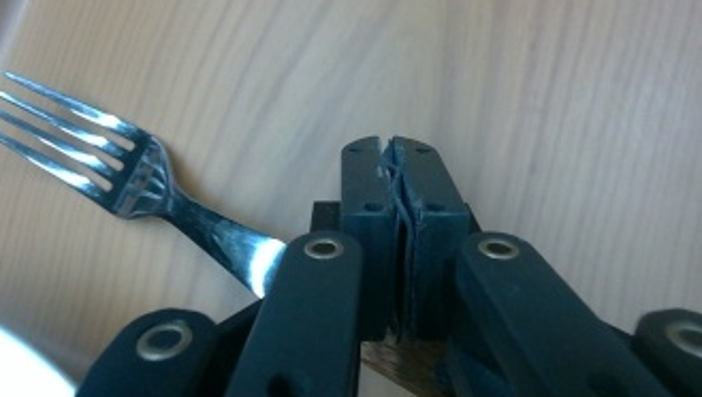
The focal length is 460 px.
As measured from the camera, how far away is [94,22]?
146 millimetres

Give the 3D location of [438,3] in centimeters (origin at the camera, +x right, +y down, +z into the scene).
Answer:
(2.3, -5.0, 11.9)

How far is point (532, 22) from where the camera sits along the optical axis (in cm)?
11.2

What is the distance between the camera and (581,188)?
0.102m

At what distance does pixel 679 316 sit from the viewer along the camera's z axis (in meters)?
0.062

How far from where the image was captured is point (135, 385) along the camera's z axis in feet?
0.177

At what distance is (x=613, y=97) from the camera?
0.104 meters

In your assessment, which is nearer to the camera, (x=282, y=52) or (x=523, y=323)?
(x=523, y=323)

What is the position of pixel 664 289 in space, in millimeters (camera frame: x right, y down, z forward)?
(65, 19, 94)

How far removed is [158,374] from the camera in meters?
0.055

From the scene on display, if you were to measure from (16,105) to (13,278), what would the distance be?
2.16 inches

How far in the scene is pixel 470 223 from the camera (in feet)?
0.276

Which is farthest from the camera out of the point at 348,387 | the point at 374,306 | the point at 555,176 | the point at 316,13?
the point at 316,13

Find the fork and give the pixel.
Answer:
[88, 154]

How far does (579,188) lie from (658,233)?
1.8cm

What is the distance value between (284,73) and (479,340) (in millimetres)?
86

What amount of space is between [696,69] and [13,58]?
194mm

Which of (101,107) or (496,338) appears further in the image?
(101,107)
